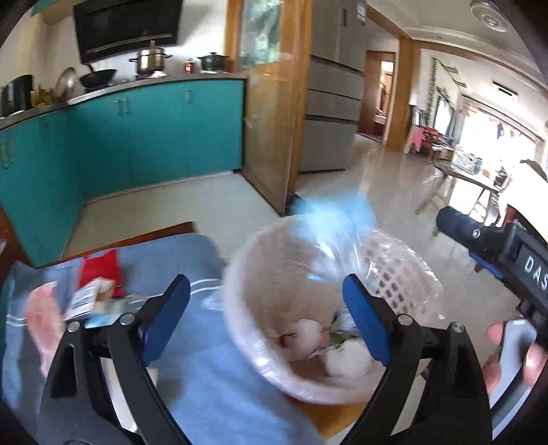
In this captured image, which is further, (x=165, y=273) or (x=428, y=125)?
(x=428, y=125)

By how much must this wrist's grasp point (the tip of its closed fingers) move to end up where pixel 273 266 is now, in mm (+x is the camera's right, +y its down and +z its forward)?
(13, 35, 188)

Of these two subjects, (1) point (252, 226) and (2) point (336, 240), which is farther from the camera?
(1) point (252, 226)

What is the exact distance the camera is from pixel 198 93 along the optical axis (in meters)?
1.141

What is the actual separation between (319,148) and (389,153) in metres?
2.139

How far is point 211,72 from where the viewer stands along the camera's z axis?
4.412 ft

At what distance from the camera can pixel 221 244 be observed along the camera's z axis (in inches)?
38.19

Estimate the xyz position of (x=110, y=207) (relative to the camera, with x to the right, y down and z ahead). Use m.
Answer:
(-1.036, -0.090, 1.134)

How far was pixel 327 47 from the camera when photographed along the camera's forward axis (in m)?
1.121

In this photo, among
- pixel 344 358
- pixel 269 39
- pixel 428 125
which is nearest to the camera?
pixel 344 358

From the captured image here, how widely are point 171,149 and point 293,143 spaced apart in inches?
32.80

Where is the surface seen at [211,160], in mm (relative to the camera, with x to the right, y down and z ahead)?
(-392, -437, 1458)

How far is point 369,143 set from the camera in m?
3.206

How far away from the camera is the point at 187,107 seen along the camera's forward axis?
3.811 feet

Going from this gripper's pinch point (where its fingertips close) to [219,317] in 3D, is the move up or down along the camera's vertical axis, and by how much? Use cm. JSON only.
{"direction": "down", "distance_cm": 7.4}

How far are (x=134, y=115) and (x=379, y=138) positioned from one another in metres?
4.310

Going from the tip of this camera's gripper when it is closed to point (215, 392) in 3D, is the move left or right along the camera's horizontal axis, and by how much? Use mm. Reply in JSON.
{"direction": "left", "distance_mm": 47}

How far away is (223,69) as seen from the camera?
1.396 meters

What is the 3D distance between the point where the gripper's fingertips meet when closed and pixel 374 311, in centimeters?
7.3

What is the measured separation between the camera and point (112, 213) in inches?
42.58

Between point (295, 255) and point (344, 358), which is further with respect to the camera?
point (295, 255)

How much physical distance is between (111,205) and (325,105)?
170.9cm

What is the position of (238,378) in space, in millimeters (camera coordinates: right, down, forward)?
(-26, 153, 162)

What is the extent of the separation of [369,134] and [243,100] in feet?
11.845

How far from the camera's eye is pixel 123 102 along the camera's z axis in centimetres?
93.2

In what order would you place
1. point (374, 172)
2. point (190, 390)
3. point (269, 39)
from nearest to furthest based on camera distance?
point (190, 390) < point (269, 39) < point (374, 172)

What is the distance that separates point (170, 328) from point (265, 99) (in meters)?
1.254
